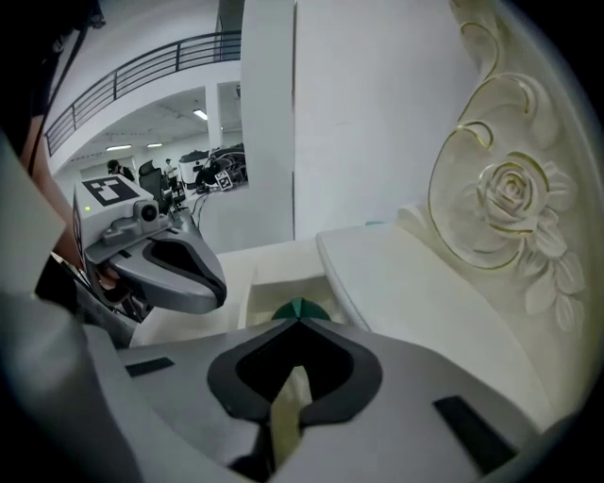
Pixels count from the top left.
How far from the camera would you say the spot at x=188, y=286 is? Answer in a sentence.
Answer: Looking through the camera, the spot at x=188, y=286 is about 8.5 centimetres away.
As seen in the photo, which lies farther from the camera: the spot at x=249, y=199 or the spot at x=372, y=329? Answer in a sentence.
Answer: When the spot at x=249, y=199 and the spot at x=372, y=329 are compared by camera distance, the farther is the spot at x=249, y=199.
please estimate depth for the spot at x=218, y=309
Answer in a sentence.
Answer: The range from the camera to the spot at x=218, y=309 is 17.8 centimetres.
